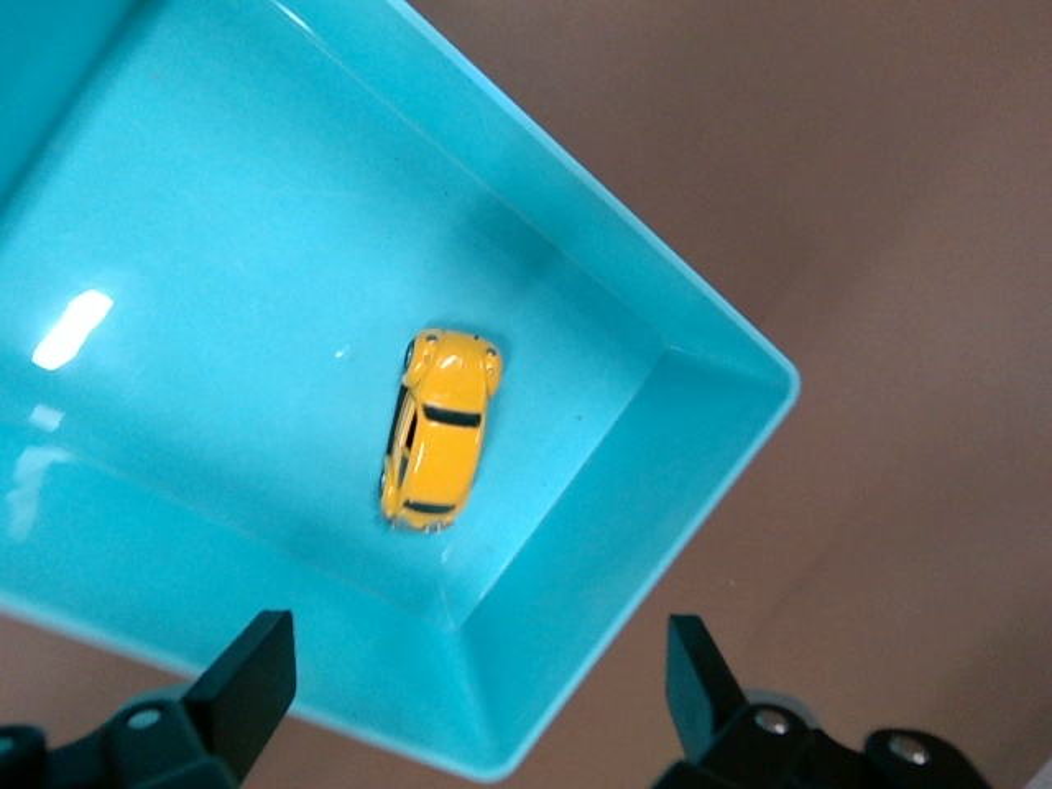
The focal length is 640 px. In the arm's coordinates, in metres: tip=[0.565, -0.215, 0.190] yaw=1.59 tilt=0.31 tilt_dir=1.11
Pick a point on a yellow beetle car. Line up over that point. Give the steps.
Yellow beetle car: pixel (451, 378)
Where the gripper would land: (414, 437)
Offset right in the image ≈ 0.020 m
Offset up in the image ≈ 0.028 m
Image right, in the arm's axes = (cos(yaw), sin(yaw)) = (cos(1.59), sin(1.59)) = (-0.019, 1.000)
Image up, in the arm's axes = (-sin(yaw), cos(yaw)) = (-1.000, -0.019)
Move = offset right * image right + offset up * image up = 0.020 * (-0.019, 1.000) + 0.028 * (-1.000, -0.019) = (-0.028, 0.019) m
Target = tip + move = (0.565, -0.215) + (-0.028, 0.019) = (0.537, -0.196) m
Distance to move = sqrt((-0.028)^2 + 0.019^2) = 0.034 m
Lined up before the move (within 0.02 m)? 0.034 >= 0.02, so no
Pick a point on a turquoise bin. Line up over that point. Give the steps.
Turquoise bin: pixel (253, 189)
Where the gripper would land: (414, 437)
Offset right in the image ≈ -0.065 m
Offset up in the image ≈ 0.119 m
Image right, in the arm's axes = (cos(yaw), sin(yaw)) = (cos(1.59), sin(1.59)) = (-0.019, 1.000)
Image up, in the arm's axes = (-sin(yaw), cos(yaw)) = (-1.000, -0.019)
Move = offset right * image right + offset up * image up = -0.065 * (-0.019, 1.000) + 0.119 * (-1.000, -0.019) = (-0.118, -0.067) m
Target = tip + move = (0.565, -0.215) + (-0.118, -0.067) = (0.447, -0.282) m
Distance to move = sqrt((-0.118)^2 + (-0.067)^2) = 0.136 m
Lined up before the move (within 0.02 m)? 0.136 >= 0.02, so no
